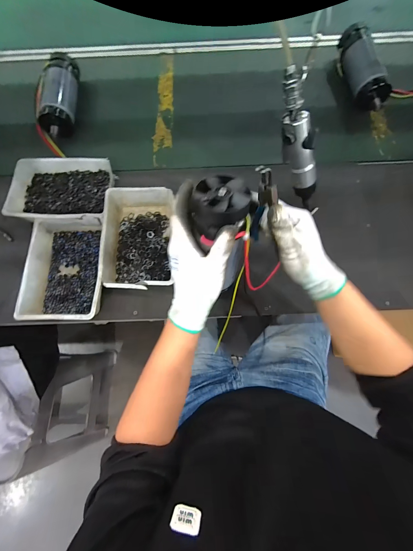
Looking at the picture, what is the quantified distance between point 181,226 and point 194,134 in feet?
1.653

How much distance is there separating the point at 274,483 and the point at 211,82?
0.815 meters

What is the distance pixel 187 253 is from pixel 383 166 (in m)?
0.503

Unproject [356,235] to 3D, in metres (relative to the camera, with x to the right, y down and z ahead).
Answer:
(0.294, -0.079, 0.477)

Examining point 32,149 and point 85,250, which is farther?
point 32,149

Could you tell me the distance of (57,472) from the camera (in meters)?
1.087

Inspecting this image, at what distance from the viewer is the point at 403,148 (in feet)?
2.308

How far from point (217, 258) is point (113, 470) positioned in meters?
0.306

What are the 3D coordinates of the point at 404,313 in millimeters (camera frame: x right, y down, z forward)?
(782, 151, 959)

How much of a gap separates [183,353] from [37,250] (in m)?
0.368

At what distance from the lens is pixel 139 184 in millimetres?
581

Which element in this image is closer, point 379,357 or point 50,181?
point 379,357

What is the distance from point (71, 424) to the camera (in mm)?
1096

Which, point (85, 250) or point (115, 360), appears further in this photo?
point (115, 360)

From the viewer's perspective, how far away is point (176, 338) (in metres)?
0.348

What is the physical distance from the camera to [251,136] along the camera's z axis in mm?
638

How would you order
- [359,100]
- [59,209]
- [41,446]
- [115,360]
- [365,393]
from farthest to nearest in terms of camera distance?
1. [115,360]
2. [41,446]
3. [359,100]
4. [59,209]
5. [365,393]

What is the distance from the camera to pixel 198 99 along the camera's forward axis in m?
0.649

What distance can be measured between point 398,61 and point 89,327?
1.579 m

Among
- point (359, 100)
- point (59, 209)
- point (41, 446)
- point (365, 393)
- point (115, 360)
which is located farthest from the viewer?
point (115, 360)

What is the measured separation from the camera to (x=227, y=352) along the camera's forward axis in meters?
1.077

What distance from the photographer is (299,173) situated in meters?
0.426

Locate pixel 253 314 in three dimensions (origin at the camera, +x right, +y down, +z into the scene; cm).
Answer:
(9.2, 7.5, 47.0)
